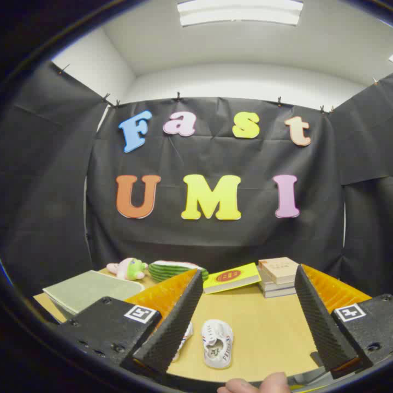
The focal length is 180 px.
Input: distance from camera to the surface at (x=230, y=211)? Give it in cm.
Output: Maybe 104.3 centimetres.
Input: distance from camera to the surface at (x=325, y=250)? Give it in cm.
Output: Maybe 88.1 centimetres.
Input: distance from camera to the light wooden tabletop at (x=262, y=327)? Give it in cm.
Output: Maybe 34.8 centimetres.
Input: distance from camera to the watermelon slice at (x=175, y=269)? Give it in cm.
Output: Maybe 75.9 centimetres.
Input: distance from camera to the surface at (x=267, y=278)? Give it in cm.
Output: Maybe 60.7 centimetres.
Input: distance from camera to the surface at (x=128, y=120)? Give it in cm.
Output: Maybe 125.6 centimetres.
